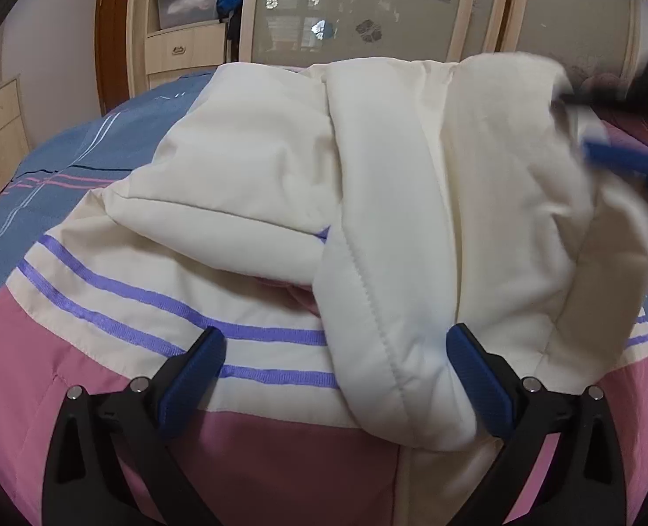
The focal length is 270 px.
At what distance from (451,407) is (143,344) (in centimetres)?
12.5

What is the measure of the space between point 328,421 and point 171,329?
74 millimetres

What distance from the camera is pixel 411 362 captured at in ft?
0.286

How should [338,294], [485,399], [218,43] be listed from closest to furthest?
1. [485,399]
2. [338,294]
3. [218,43]

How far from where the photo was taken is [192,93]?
409 mm

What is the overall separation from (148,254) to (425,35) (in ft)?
3.550

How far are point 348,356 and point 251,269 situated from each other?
0.051 metres

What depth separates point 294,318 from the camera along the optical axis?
0.113 meters

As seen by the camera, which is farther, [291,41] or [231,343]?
[291,41]

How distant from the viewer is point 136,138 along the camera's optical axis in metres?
0.240

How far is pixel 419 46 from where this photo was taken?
70.0 centimetres

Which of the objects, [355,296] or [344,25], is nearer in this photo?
[355,296]

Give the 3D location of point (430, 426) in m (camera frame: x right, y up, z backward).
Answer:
(0.037, -0.059, -0.078)

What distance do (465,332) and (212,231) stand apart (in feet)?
0.361

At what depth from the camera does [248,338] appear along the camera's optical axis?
10.8cm

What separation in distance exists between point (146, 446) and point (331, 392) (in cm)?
6.8

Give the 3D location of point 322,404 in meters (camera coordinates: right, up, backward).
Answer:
(-0.001, -0.052, -0.090)

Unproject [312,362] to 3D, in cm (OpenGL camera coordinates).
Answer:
(-0.5, -3.9, -10.0)

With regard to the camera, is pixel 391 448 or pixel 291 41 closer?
pixel 391 448

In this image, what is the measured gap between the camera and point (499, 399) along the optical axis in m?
0.061

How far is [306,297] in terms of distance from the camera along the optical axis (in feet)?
0.374

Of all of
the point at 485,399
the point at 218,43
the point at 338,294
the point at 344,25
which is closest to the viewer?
the point at 485,399

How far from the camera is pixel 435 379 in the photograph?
0.086m
